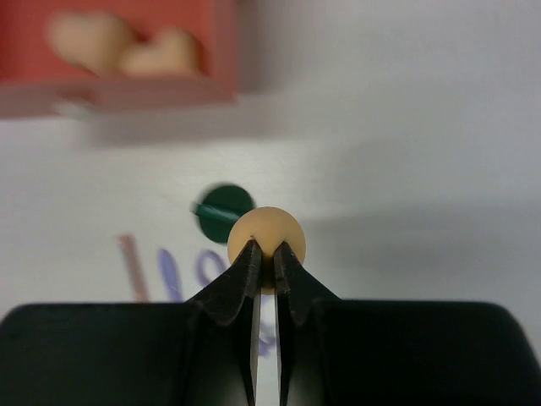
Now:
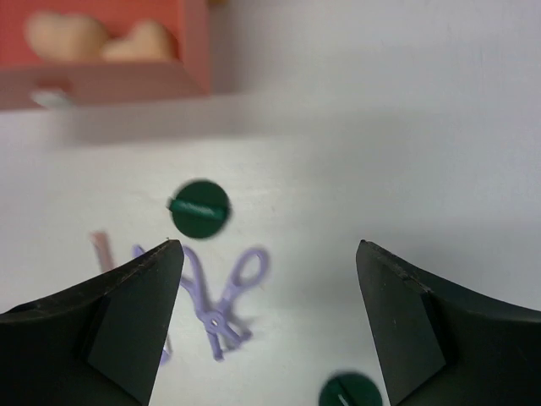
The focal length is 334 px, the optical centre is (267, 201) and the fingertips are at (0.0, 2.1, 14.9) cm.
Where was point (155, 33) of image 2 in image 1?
[180, 44]
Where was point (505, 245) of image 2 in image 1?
out of view
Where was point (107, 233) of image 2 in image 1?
[133, 236]
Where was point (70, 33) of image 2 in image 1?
[95, 36]
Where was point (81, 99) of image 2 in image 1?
[104, 108]
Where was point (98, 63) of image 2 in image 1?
[121, 79]
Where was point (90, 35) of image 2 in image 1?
[114, 39]
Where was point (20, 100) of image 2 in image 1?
[43, 110]
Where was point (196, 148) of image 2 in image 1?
[221, 150]
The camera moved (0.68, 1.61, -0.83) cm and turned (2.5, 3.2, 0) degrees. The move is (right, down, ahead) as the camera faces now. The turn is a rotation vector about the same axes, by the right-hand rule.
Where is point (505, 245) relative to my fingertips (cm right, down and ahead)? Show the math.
In image 1: out of view, so can't triangulate
Depth by eye ≈ 26.5 cm
Right of the camera ≈ 19.1 cm
Down from the camera ≈ 3.5 cm
Offset = (right, down, depth) − fingertips = (19.1, 3.5, 26.5) − (0.0, 2.1, 14.9) = (19.1, 1.4, 11.6) cm
Between the fingers? no
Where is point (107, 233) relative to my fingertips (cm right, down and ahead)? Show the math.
In image 1: (133, 236)
Lens distortion: small
Corrected for the turn = (133, 236) rotated by (-2.5, -3.2, 0) degrees = (110, 252)
Disparity in y = 252 − 233 = 19 px
Pixels from centre = 252 − 201 = 51 px
Depth = (focal length × move down − pixels from centre × move ahead) / disparity = (334 × 1.61 − 51 × (-0.83)) / 19 = (537.74 − (-42.33)) / 19 = 580.07 / 19 = 30.5 cm
Right of the camera = (x − centre x) × depth / focal length = (107 − 267) × 30.5 / 334 = -14.6 cm
Down from the camera = (y − centre y) × depth / focal length = (233 − 201) × 30.5 / 334 = 2.9 cm
Offset = (right, down, depth) − fingertips = (-14.6, 2.9, 30.5) − (0.0, 2.1, 14.9) = (-14.6, 0.8, 15.6) cm
Between the fingers? no
